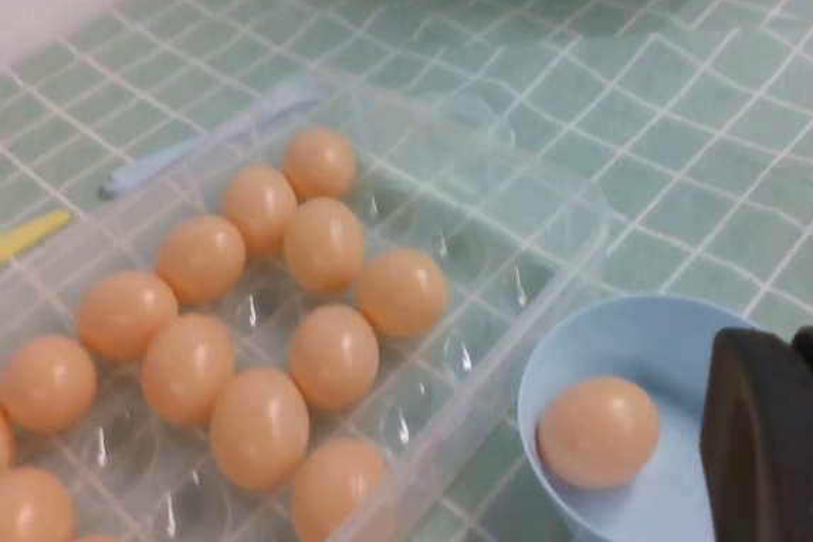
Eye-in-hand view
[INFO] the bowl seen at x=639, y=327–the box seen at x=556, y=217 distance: 0.10 m
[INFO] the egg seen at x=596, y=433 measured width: 0.05 m
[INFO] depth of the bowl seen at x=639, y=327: 0.40 m
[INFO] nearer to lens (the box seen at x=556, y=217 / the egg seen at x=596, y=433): the egg
